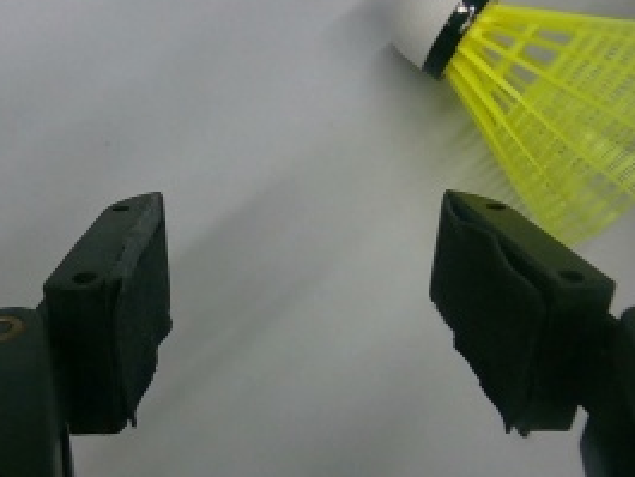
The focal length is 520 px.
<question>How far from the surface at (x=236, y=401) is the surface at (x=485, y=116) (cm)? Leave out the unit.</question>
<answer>11.0</answer>
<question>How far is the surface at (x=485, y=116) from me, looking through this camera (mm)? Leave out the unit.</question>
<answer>153</answer>
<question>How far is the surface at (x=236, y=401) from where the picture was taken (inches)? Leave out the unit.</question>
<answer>6.1</answer>
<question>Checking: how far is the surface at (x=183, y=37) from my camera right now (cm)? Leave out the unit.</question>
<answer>15.9</answer>
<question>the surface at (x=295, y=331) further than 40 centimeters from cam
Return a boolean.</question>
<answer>false</answer>
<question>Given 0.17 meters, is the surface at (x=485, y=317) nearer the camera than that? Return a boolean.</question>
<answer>true</answer>
